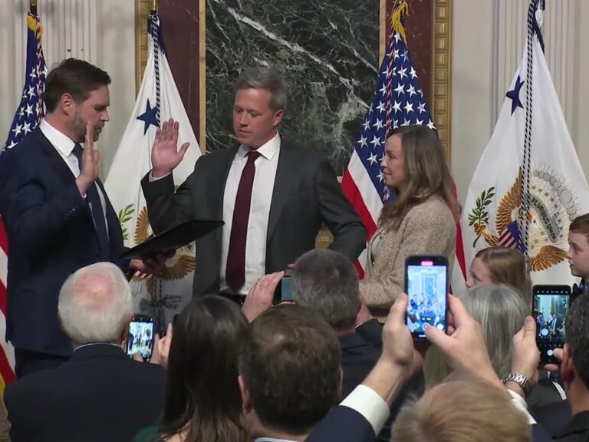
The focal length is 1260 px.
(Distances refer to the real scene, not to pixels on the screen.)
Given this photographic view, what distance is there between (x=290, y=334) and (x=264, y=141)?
251 centimetres

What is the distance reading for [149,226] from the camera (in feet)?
17.7

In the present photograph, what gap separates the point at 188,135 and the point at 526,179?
148 cm

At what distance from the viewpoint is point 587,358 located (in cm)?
211

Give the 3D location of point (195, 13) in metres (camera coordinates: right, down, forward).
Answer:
(-0.46, -0.96, 5.83)

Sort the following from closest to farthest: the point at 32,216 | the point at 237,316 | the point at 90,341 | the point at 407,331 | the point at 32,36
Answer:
the point at 407,331 → the point at 237,316 → the point at 90,341 → the point at 32,216 → the point at 32,36

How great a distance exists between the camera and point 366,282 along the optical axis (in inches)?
174

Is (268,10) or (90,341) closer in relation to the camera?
(90,341)

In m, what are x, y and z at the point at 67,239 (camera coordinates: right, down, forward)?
(-0.77, 0.06, 4.25)

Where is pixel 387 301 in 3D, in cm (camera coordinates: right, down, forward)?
(32, 28, 430)

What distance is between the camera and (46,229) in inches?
163

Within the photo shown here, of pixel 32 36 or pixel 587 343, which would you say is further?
pixel 32 36

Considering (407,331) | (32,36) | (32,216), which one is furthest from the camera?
(32,36)

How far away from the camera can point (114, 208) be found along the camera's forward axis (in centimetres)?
538

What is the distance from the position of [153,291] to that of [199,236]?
1347 mm

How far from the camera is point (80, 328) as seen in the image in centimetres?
291

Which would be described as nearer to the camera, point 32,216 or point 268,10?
point 32,216

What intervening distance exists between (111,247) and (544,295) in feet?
6.42

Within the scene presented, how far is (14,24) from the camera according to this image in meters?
5.58

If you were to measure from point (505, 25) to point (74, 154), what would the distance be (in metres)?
2.44

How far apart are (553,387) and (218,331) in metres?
1.05

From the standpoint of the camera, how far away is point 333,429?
6.24 feet

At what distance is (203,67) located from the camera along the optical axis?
5855 millimetres
